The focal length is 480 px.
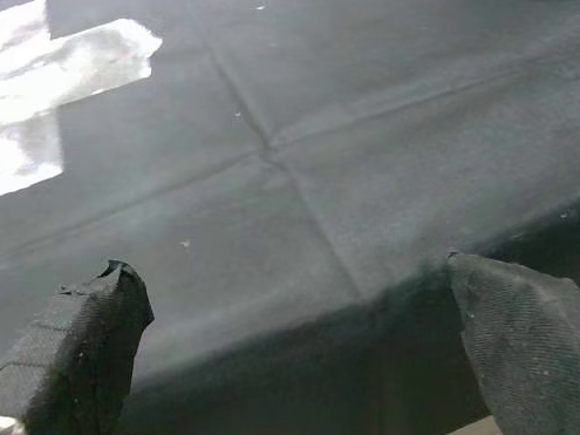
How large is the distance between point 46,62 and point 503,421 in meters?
0.367

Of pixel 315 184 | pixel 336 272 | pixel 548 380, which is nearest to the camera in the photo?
pixel 548 380

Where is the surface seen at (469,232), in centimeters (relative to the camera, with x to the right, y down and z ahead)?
(7.8, 0.7, 21.7)

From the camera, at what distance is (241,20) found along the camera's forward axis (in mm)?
339

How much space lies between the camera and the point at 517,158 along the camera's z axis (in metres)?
0.235

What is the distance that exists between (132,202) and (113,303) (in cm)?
18.8

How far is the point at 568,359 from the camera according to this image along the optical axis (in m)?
0.070

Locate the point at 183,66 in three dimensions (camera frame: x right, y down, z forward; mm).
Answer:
(-71, -100, 322)

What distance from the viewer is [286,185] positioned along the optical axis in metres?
0.251

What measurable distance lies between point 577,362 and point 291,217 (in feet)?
0.576

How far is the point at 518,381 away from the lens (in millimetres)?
81

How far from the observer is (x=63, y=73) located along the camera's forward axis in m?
0.337

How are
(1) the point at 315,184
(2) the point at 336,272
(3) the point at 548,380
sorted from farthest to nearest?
1. (1) the point at 315,184
2. (2) the point at 336,272
3. (3) the point at 548,380

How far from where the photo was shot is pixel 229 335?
20.1 centimetres

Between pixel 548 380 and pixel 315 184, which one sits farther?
pixel 315 184

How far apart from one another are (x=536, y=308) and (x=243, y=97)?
0.787 ft

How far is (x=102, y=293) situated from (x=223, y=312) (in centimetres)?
13.2

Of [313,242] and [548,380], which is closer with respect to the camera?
[548,380]

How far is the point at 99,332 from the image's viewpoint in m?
0.075

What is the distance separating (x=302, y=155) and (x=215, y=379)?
0.124 m

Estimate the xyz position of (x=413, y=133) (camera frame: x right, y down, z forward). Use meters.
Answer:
(0.063, -0.043, 0.256)

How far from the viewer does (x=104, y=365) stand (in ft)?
0.251
